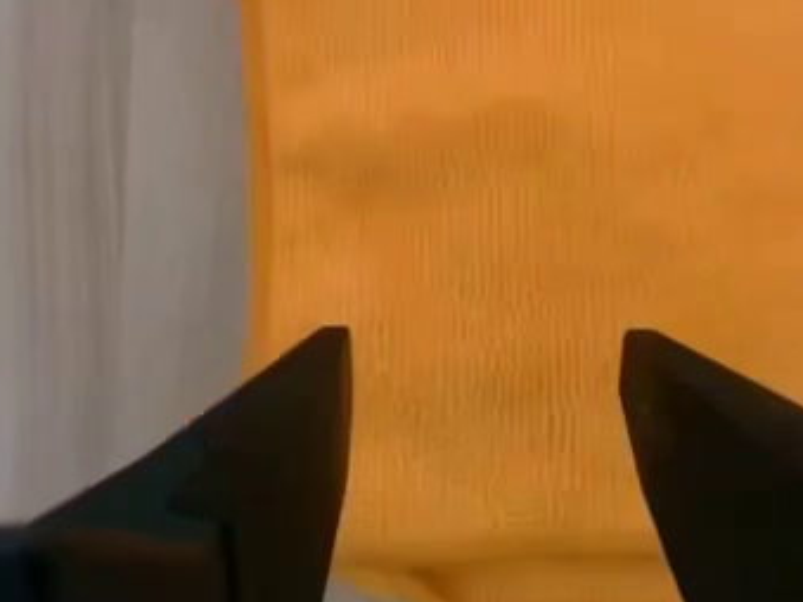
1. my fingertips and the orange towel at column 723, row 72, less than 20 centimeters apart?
yes
